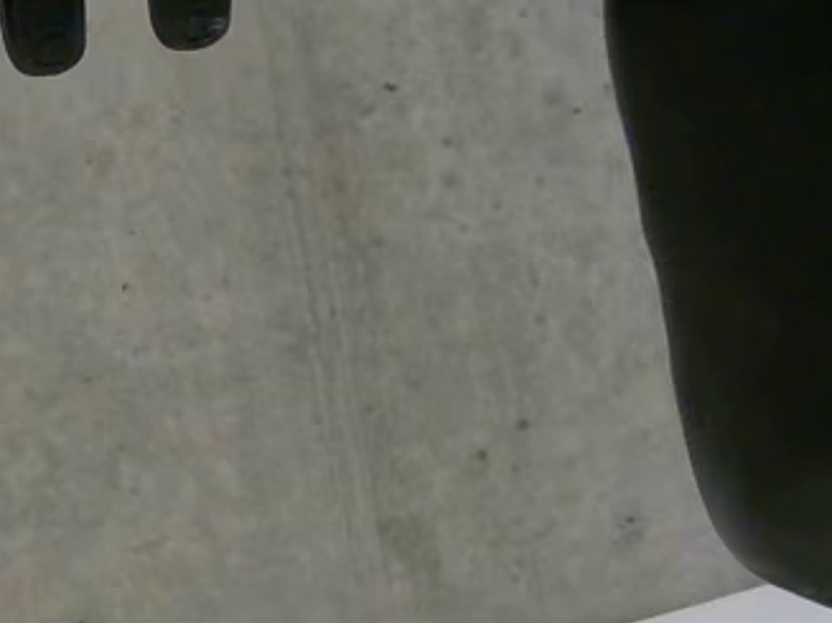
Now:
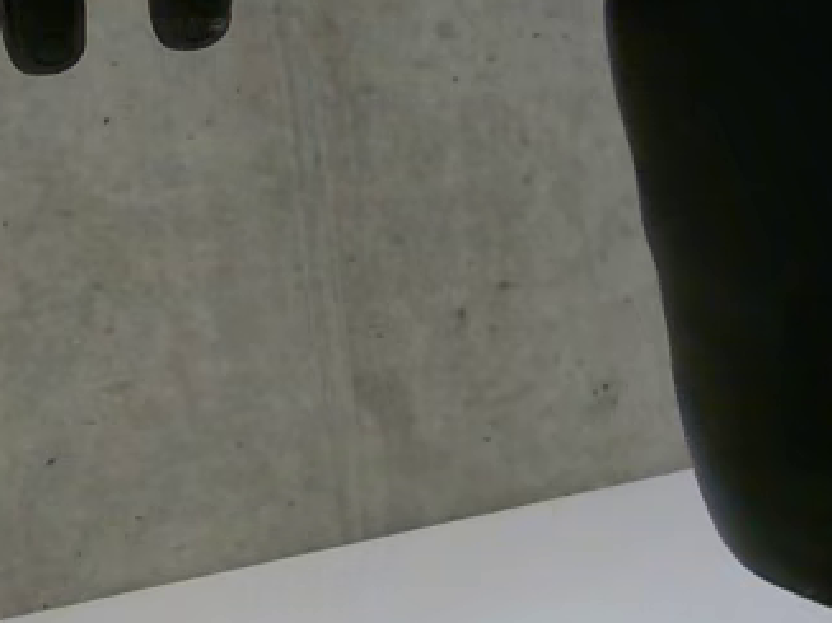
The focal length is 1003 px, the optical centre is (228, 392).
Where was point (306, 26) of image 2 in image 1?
[315, 186]
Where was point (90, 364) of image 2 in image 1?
[116, 526]
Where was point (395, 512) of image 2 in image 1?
out of view
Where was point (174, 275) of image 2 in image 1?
[196, 434]
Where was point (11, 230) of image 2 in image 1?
[35, 398]
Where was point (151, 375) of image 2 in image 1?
[177, 533]
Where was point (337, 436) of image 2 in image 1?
[364, 584]
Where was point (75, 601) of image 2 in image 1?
out of view
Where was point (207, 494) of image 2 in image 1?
out of view
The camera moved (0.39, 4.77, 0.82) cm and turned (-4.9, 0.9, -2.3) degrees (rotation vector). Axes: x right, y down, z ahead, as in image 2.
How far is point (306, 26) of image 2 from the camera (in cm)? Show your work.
Match in image 1: (315, 186)
Lens distortion: small
Without the rotation = (315, 186) rotated by (4.9, -0.9, 2.3) degrees = (311, 99)
Parallax in y = 99 - 26 = 73 px
Pixels from centre = 99 - 392 = -293 px
Depth = (focal length · move down - pixels from centre · move ahead) / parallax = (1003 · 4.77 - (-293) · 0.82) / 73 = (4784.31 - (-240.26)) / 73 = 5024.57 / 73 = 68.8 cm
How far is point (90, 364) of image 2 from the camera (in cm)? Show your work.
Match in image 1: (116, 526)
Lens distortion: small
Without the rotation = (116, 526) rotated by (4.9, -0.9, 2.3) degrees = (97, 435)
Parallax in y = 435 - 364 = 71 px
Pixels from centre = 435 - 392 = 43 px
Depth = (focal length · move down - pixels from centre · move ahead) / parallax = (1003 · 4.77 - 43 · 0.82) / 71 = (4784.31 - 35.26) / 71 = 4749.05 / 71 = 66.9 cm
